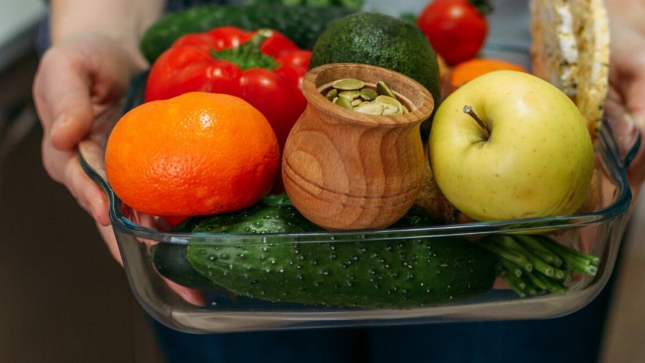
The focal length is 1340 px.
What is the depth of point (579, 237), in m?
0.626
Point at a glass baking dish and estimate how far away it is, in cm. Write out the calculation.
Pixel: (293, 313)
Endpoints: (133, 283), (626, 220)
Apparent size = sqrt((626 - 133)**2 + (283 - 220)**2) = 497 px
Real size ~ 23.4 cm
Depth = focal length * real size / apparent size = 1340 * 23.4 / 497 = 63.1 cm
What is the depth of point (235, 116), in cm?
62.2
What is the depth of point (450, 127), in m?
0.616
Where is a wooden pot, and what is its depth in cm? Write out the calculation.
Pixel: (355, 153)
Endpoints: (330, 228), (382, 68)
Apparent size = sqrt((382 - 330)**2 + (228 - 68)**2) = 168 px
Real size ~ 7.4 cm
Depth = focal length * real size / apparent size = 1340 * 7.4 / 168 = 59.0 cm
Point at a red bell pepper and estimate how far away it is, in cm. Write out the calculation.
Pixel: (236, 71)
Endpoints: (157, 60), (301, 80)
Apparent size = sqrt((301 - 157)**2 + (80 - 60)**2) = 145 px
Real size ~ 7.4 cm
Depth = focal length * real size / apparent size = 1340 * 7.4 / 145 = 68.4 cm
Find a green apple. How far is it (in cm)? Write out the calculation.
Pixel: (510, 148)
Endpoints: (432, 126), (592, 172)
Apparent size = sqrt((592 - 432)**2 + (172 - 126)**2) = 166 px
Real size ~ 7.5 cm
Depth = focal length * real size / apparent size = 1340 * 7.5 / 166 = 60.5 cm
